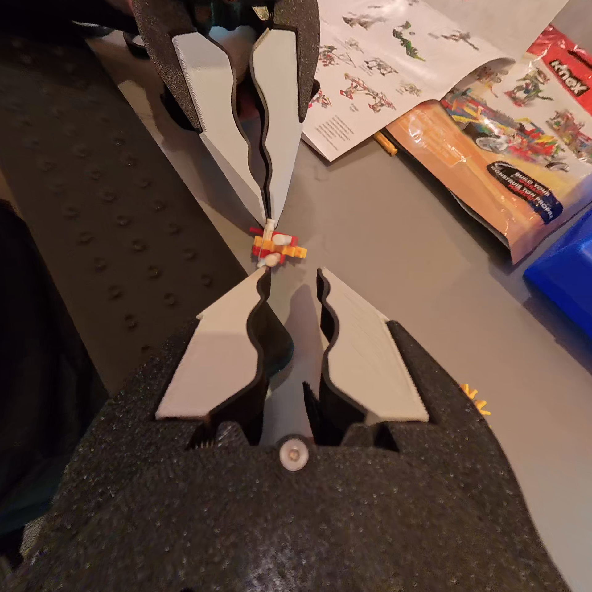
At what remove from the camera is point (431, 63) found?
0.255 meters

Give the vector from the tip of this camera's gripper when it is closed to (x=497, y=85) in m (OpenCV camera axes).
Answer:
(0.221, -0.216, 0.120)

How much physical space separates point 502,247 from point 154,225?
271 mm

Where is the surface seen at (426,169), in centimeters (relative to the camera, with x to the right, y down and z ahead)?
(12.1, -11.7, 22.9)

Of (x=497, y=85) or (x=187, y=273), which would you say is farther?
(x=497, y=85)

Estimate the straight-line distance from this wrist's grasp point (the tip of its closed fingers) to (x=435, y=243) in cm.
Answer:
12.9

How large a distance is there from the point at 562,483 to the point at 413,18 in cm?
46.0

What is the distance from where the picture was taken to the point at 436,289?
0.191 m

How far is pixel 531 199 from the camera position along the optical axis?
0.208m

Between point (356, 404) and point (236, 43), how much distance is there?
201mm

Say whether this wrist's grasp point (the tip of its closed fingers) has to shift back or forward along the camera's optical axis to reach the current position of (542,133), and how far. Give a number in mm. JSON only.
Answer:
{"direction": "forward", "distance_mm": 101}

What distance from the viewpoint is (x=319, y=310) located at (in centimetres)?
17.7

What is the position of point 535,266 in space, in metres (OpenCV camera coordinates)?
(0.184, -0.023, 0.190)

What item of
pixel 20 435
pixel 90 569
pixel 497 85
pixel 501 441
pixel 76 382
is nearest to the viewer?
pixel 90 569

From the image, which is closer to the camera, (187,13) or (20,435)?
(187,13)

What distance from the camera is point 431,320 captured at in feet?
0.598

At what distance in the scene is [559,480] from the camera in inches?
6.10

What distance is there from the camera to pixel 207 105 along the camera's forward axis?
13.4cm

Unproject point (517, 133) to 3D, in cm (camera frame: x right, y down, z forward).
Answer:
(22.4, -16.4, 25.2)

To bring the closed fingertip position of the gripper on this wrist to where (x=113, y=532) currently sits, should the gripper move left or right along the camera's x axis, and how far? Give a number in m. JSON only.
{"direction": "left", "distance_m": 0.031}

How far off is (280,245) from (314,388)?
9.7 cm

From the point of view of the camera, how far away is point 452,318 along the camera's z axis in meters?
0.184

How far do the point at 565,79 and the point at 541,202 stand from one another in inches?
8.75

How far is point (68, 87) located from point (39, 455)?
30.5cm

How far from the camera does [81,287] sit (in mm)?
146

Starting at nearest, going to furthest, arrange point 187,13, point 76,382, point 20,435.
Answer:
point 187,13, point 20,435, point 76,382

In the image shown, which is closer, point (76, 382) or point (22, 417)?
point (22, 417)
